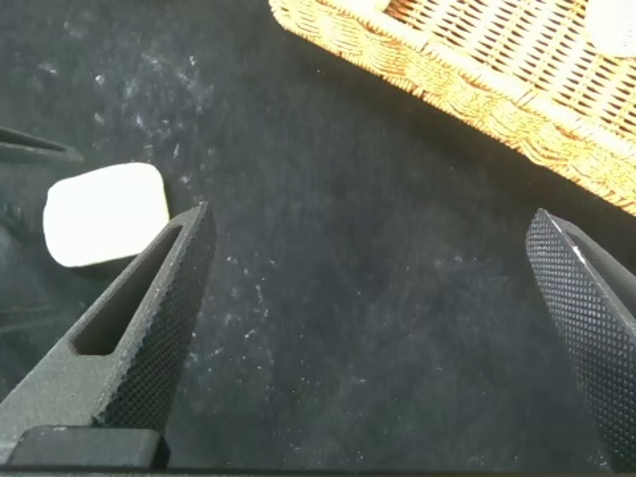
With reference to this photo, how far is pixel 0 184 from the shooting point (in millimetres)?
339

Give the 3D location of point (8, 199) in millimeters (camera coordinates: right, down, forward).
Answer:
(-235, -30, 336)

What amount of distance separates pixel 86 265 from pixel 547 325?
1.029 feet

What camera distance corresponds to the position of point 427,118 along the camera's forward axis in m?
0.278

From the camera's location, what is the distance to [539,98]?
0.200 meters

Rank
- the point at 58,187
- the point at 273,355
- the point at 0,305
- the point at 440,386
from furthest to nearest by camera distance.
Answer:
the point at 0,305 > the point at 58,187 > the point at 273,355 > the point at 440,386

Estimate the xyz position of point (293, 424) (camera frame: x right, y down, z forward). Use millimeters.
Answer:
(-16, 120, 278)

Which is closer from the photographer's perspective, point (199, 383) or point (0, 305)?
point (199, 383)

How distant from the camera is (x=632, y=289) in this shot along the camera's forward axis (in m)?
0.086

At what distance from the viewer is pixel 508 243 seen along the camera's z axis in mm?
260

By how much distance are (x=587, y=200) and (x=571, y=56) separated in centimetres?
9.0

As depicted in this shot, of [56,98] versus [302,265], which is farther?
[56,98]

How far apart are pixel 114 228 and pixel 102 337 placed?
233mm

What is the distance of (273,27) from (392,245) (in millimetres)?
176

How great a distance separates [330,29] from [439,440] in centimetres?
26.2

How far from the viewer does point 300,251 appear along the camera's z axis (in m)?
0.288

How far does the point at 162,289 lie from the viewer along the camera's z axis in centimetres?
9.5

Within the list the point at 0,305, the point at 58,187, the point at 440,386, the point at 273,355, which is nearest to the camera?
the point at 440,386

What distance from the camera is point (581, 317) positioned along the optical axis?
0.304ft

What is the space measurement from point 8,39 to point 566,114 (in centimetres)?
40.6

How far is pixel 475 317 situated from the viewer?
0.260 meters

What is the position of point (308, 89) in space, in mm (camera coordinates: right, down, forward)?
(-6, -102, 297)

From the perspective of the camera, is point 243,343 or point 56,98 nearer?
point 243,343
